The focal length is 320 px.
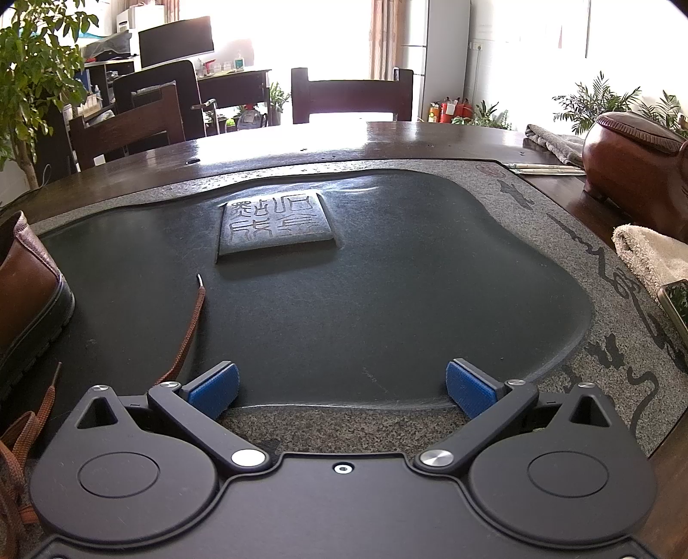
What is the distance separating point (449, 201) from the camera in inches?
11.97

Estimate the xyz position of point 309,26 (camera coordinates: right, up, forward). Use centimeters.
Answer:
(-33.9, 236.1, 224.0)

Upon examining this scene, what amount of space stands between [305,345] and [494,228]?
0.20m

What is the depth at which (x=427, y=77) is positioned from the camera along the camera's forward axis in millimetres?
2645

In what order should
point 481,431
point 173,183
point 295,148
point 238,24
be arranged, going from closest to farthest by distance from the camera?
point 481,431 < point 173,183 < point 295,148 < point 238,24

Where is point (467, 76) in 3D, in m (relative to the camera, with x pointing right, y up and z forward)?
(1.351, 2.217, 2.760)

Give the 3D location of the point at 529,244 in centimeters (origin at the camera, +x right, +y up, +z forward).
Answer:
(16.8, 3.0, 24.9)

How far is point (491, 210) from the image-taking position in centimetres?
29.3

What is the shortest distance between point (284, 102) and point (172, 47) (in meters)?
1.07

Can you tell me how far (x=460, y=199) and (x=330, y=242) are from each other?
0.16 metres

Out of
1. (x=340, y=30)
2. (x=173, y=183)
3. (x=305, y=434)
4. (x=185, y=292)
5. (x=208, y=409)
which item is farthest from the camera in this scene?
(x=340, y=30)

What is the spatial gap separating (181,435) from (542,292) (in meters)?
0.23

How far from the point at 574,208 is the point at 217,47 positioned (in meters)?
2.45

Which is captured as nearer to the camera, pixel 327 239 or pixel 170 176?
pixel 327 239

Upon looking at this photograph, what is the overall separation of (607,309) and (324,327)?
0.724 ft

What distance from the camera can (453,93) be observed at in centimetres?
284.0

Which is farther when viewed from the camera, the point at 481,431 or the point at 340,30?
the point at 340,30

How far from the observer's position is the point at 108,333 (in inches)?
6.63

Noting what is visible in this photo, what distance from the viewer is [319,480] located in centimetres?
5.1

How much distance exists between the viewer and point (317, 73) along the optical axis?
2598mm

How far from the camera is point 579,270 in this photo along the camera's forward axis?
221 millimetres

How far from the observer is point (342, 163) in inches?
14.91

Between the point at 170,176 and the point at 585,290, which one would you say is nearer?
the point at 585,290
